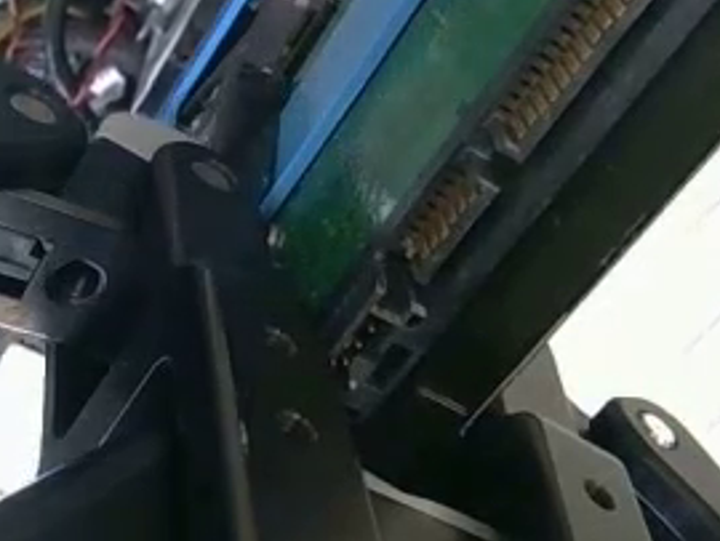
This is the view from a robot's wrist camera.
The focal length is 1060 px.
Question: Depth of the point at x=329, y=425 from the viewer? No need to be exact.
Answer: approximately 9 cm

Question: Depth of the point at x=609, y=243 from the viewer? No need to be exact.
Answer: approximately 10 cm

Question: Depth of the point at x=604, y=190 from the viewer? No need to be exact.
Answer: approximately 10 cm

Question: Depth of the point at x=662, y=38 from the viewer? No need to be exact.
Answer: approximately 9 cm

Question: Depth of the point at x=596, y=209 from the viewer? No need to be exact.
Answer: approximately 10 cm

Question: Depth of the point at x=188, y=307 from the viewer? No need to be exact.
Answer: approximately 9 cm

Question: Camera-to-point at x=462, y=486 range? No need to be exact.
Answer: approximately 11 cm

